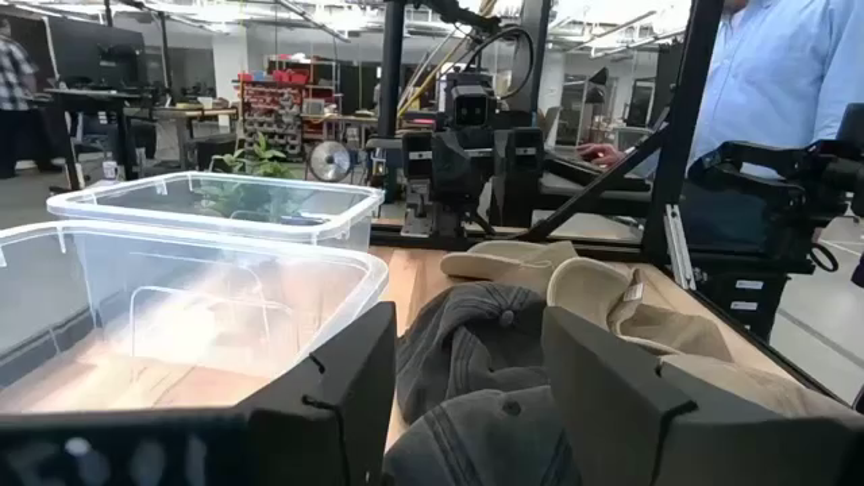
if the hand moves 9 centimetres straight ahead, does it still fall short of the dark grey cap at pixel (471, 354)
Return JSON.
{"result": true}
